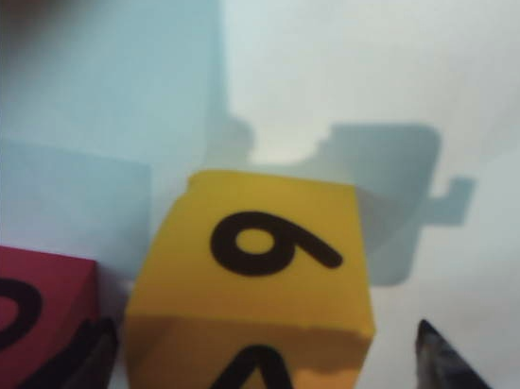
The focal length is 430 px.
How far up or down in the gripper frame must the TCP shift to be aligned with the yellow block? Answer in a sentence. Seen from the wrist camera, the yellow block sits off the gripper axis vertically, at 0.6 inches up.
